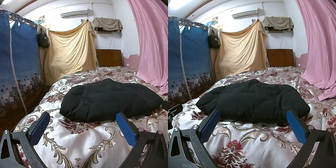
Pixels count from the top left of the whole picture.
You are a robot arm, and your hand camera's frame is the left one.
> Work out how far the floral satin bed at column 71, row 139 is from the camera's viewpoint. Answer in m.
0.159 meters
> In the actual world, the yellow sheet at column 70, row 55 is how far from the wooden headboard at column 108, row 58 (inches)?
39.3 inches
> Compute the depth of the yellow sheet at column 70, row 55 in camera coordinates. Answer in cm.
160.8 centimeters
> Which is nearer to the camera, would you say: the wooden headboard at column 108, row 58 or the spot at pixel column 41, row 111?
the spot at pixel column 41, row 111
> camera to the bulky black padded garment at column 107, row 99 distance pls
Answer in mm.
318 millimeters
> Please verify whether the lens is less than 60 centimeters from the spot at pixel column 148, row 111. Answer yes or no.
yes
